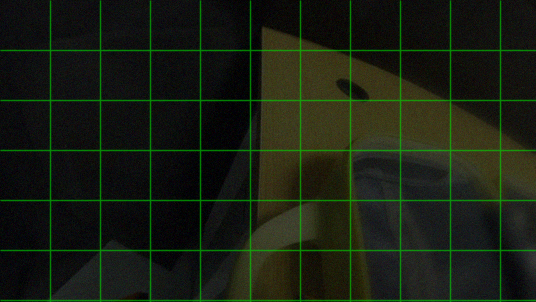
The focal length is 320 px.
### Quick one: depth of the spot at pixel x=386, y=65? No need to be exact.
The spot at pixel x=386, y=65 sits about 56cm away.

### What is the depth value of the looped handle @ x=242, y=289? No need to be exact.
Depth: 16cm.

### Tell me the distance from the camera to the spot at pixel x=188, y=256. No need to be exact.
It's roughly 88cm from the lens.

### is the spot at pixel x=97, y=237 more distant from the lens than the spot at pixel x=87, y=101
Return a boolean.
True

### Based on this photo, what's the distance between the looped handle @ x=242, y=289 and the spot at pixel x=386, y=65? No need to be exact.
It's about 55cm.

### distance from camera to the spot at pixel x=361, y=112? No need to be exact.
Depth: 43cm.

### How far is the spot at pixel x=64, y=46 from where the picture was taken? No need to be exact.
It's roughly 37cm from the lens.

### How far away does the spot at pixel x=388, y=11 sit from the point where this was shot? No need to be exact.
Depth: 45cm.

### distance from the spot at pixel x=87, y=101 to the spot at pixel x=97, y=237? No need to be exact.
Somewhere around 53cm.

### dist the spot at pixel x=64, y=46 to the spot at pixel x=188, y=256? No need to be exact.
That's roughly 76cm.

